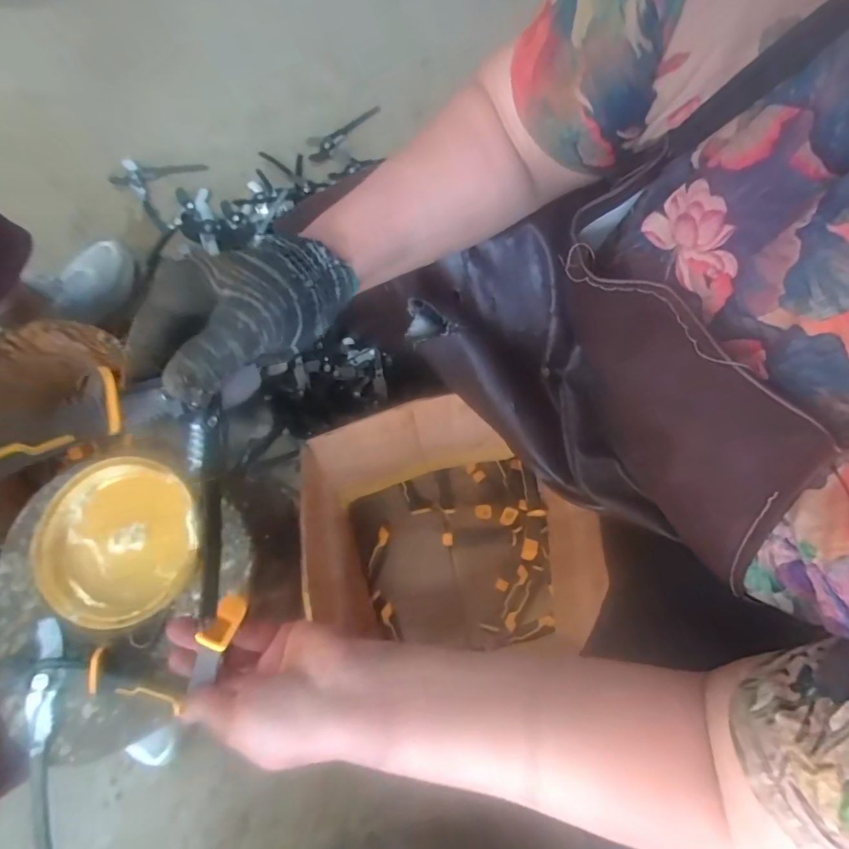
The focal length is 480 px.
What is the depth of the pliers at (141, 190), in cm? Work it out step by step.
Opposite edges: (202, 164), (160, 233)
Physical size across the view ≈ 14.1 cm
Size in the image = √((202 - 160)² + (233 - 164)²) = 81 px
Depth = focal length · physical size / size in the image = 480 · 14.1 / 81 = 83.6 cm
